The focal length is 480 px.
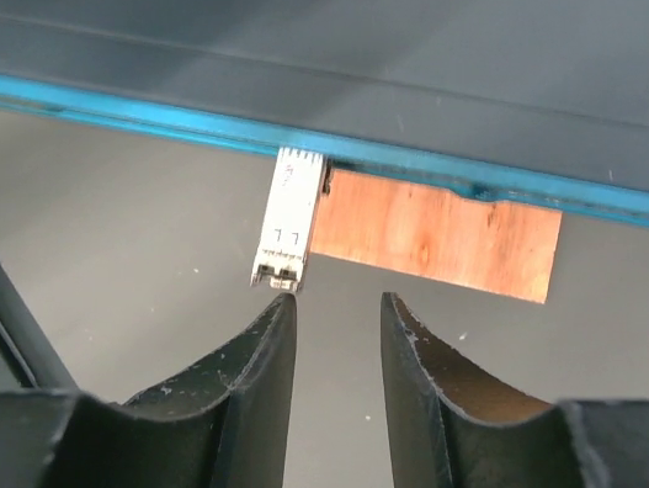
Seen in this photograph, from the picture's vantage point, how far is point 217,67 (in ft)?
0.421

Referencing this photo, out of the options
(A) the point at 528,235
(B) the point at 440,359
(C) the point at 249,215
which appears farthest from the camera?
(C) the point at 249,215

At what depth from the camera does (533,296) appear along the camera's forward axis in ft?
1.313

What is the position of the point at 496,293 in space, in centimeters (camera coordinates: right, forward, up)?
(14.8, 40.7, -4.3)

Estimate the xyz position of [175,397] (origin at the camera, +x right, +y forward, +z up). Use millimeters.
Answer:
(-22, 74, -23)

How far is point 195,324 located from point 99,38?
328mm

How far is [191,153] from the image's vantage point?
1.445 feet

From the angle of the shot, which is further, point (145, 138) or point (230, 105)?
point (145, 138)

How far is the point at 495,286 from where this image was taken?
40.3 centimetres

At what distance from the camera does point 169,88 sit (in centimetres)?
13.0

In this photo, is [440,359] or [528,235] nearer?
[440,359]

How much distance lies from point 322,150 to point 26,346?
0.435m

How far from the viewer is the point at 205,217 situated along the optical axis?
43.6 cm

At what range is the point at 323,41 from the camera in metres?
0.125

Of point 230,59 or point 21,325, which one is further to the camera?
point 21,325

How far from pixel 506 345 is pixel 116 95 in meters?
0.368

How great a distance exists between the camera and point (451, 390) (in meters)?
0.081

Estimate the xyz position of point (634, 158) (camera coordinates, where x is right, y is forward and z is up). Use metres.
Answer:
(0.077, 0.115, 0.021)

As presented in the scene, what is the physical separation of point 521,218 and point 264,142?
329 millimetres

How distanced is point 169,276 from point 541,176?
374 mm

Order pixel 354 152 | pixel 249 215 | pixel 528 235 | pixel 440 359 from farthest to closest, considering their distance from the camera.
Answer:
pixel 249 215 → pixel 528 235 → pixel 354 152 → pixel 440 359

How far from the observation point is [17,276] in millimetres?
448

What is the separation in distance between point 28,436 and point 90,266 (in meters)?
0.450
